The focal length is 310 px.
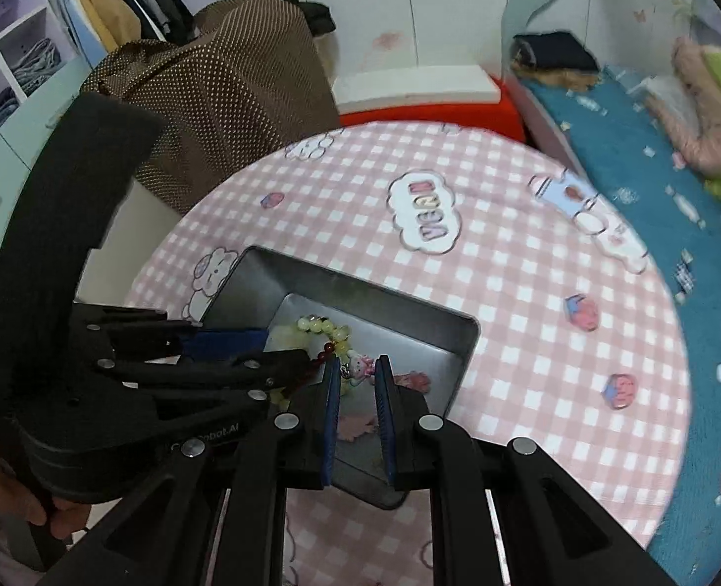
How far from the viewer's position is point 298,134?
0.677m

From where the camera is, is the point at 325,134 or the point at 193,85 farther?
the point at 193,85

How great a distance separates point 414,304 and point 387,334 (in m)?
0.065

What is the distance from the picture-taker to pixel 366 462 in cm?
17.0

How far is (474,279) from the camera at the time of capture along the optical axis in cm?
21.2

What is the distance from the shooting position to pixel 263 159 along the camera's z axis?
33.9 cm

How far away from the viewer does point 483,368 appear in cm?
18.2

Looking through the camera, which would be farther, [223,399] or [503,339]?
[503,339]

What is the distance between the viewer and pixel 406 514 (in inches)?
5.89

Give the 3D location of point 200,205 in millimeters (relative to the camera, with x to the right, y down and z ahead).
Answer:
(-194, -106, 325)

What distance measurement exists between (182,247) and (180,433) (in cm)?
29.2

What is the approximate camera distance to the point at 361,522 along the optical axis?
152 millimetres

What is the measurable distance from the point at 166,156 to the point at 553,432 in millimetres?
921

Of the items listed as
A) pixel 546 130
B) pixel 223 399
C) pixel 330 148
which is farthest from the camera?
pixel 546 130

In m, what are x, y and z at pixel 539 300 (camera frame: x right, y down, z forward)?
(0.129, 0.006, 0.193)

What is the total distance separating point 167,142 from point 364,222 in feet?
2.202

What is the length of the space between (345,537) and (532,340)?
17.8cm

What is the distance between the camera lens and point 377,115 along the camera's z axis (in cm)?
94.7

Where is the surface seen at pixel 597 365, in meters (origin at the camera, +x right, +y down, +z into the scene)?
(0.165, 0.051, 0.161)

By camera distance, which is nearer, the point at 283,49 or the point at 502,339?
the point at 502,339

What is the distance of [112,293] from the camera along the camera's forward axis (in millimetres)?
626

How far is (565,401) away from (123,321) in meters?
0.261

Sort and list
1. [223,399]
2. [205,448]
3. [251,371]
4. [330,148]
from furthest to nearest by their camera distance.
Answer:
[330,148] → [251,371] → [223,399] → [205,448]
